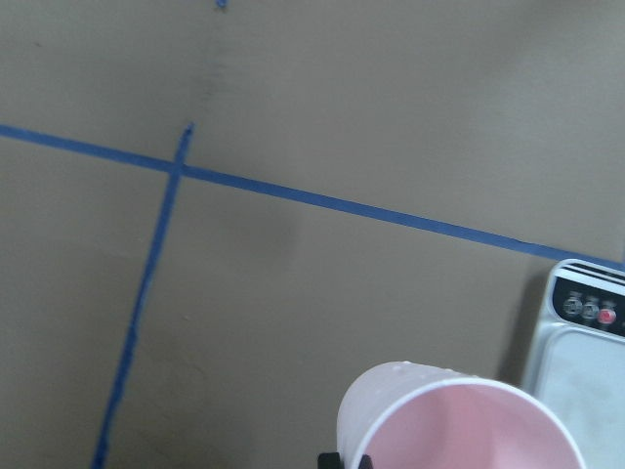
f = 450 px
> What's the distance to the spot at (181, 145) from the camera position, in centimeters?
roughly 38.9 centimeters
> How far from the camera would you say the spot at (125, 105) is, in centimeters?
roughly 38.9 centimeters
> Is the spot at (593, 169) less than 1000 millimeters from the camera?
yes
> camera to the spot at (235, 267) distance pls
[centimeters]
roughly 38.4 centimeters
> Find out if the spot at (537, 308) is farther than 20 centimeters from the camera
yes
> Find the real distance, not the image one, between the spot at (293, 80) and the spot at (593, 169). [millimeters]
roughly 274 millimeters
